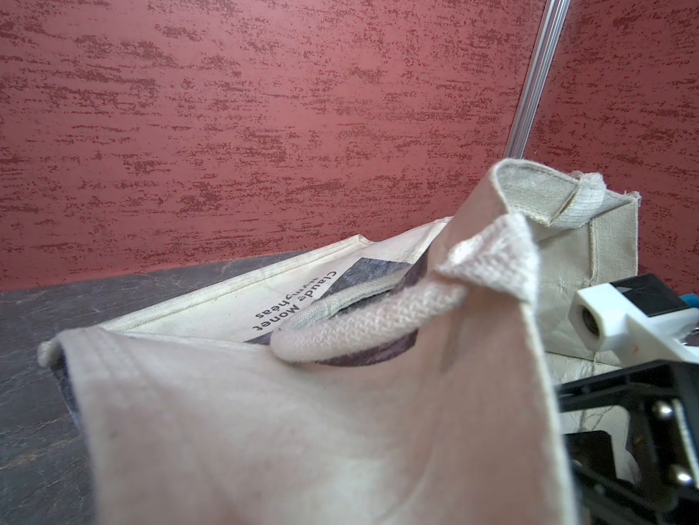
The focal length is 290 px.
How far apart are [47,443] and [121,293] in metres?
0.235

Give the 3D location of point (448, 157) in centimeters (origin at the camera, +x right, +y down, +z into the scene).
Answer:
(24.0, -24.0, 72.2)

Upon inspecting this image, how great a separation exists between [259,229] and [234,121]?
190 millimetres

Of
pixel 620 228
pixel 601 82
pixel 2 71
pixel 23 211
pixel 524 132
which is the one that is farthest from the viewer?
pixel 524 132

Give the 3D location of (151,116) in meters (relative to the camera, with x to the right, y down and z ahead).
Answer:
(-0.304, -0.210, 0.444)

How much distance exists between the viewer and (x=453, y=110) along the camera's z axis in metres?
0.671

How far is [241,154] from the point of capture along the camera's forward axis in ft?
1.711

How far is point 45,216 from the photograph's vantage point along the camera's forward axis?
44.5 cm

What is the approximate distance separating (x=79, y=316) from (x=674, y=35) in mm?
1057

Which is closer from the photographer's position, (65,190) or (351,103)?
(65,190)

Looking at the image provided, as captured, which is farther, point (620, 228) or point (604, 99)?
point (604, 99)

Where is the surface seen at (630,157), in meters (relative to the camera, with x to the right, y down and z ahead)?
(0.564, -0.198, 0.596)

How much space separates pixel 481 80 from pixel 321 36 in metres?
0.389

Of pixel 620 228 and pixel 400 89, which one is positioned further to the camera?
pixel 400 89

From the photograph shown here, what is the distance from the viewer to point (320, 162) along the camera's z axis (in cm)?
58.8

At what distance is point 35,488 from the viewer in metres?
0.239

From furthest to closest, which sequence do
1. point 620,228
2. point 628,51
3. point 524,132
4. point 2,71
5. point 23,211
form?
point 524,132
point 628,51
point 23,211
point 2,71
point 620,228

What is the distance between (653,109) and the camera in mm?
558

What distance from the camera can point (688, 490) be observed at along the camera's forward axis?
0.339ft

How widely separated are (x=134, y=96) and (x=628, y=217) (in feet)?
1.913

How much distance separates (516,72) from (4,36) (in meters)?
0.907

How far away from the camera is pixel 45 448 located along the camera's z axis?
264mm

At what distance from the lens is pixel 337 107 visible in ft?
1.821
